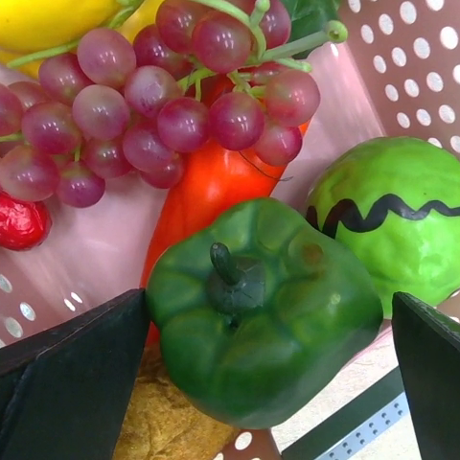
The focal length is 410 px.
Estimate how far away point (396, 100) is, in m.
0.202
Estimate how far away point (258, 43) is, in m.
0.130
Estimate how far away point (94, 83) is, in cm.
14.3
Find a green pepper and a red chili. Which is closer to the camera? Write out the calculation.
Green pepper: at (263, 301), depth ≈ 12.3 cm
Red chili: at (11, 222), depth ≈ 16.1 cm
Depths: 12.3 < 16.1
Closer to the camera: green pepper
